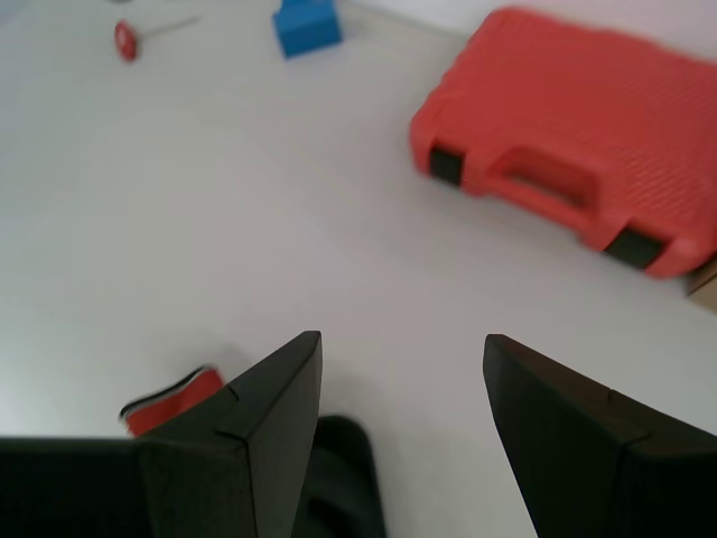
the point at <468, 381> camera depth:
34.5 centimetres
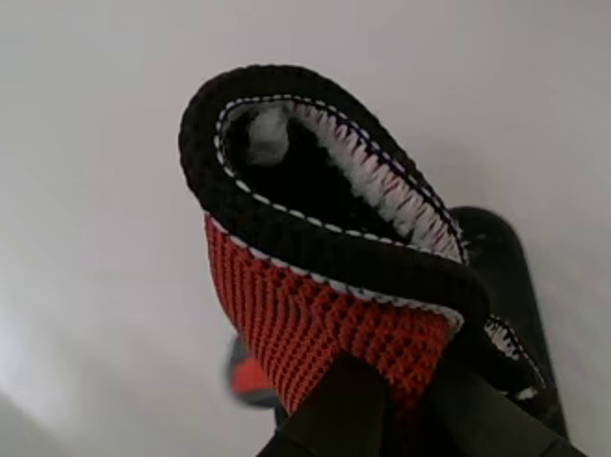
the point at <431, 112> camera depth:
40.0 centimetres
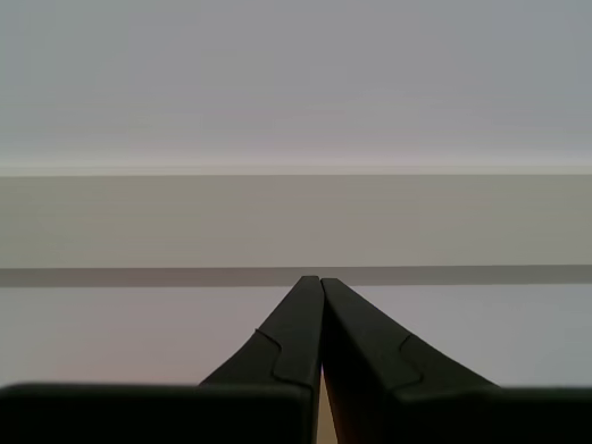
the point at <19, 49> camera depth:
33.2 centimetres
